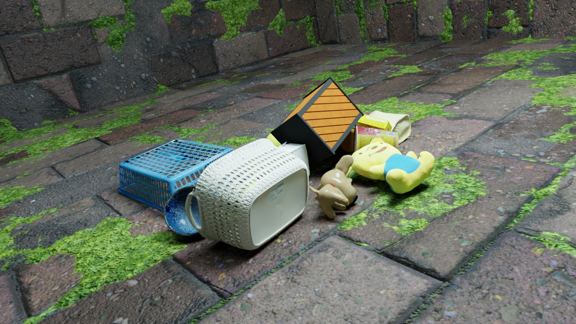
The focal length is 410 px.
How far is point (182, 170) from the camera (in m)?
1.11
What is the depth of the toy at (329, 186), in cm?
89.8
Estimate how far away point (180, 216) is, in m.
0.89
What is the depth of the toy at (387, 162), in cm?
97.7
